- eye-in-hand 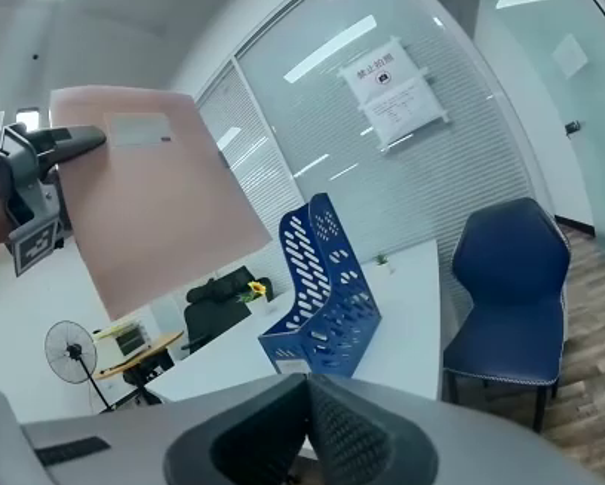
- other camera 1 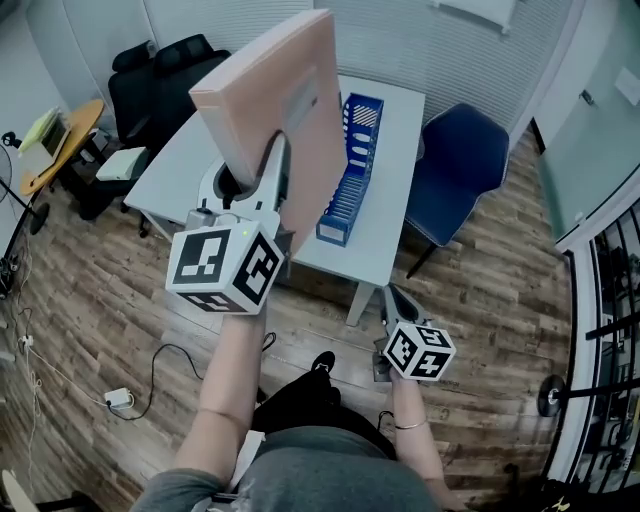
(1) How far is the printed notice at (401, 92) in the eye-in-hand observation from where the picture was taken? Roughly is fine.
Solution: about 89 centimetres
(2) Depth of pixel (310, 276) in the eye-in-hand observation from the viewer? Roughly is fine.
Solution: about 46 centimetres
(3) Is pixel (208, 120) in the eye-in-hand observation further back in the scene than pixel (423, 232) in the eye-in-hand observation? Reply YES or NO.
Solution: YES
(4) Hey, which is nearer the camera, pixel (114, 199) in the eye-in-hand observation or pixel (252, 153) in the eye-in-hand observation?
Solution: pixel (114, 199) in the eye-in-hand observation
